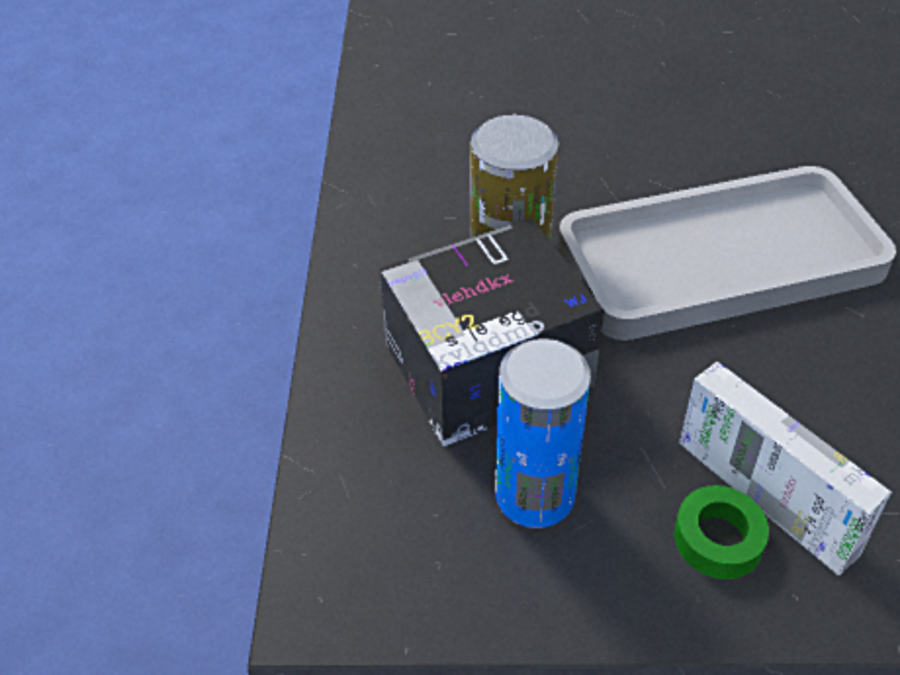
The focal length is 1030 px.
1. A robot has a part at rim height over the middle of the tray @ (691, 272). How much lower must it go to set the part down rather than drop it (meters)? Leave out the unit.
0.015
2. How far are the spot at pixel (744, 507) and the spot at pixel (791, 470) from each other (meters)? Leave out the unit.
0.045
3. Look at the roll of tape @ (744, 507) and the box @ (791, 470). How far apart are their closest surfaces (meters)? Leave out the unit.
0.009
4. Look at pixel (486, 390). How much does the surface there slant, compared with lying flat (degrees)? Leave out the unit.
90
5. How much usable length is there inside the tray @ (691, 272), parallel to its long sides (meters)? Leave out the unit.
0.237
